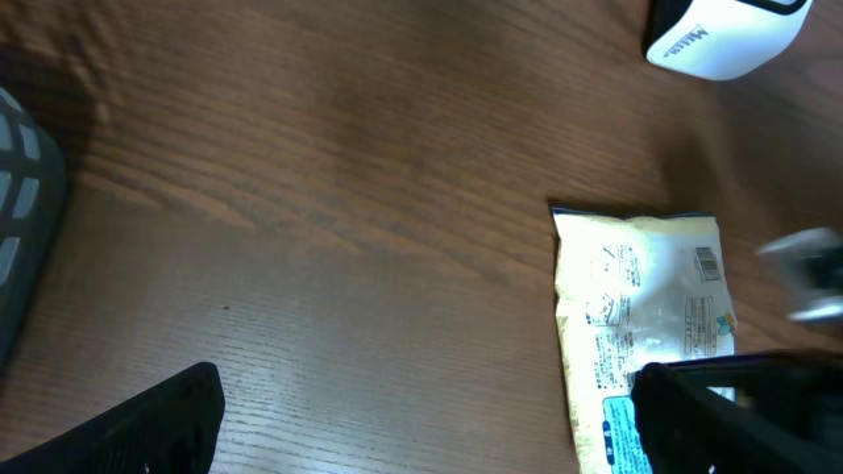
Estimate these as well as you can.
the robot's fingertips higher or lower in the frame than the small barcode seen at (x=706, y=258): Lower.
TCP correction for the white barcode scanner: Right: 20.8cm / up: 6.8cm.
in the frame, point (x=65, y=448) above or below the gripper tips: Below.
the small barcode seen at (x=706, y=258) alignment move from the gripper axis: Right: 20.1cm / down: 7.4cm.
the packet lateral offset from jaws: Right: 15.6cm.
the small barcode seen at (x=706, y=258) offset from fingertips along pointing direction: 19.5cm.
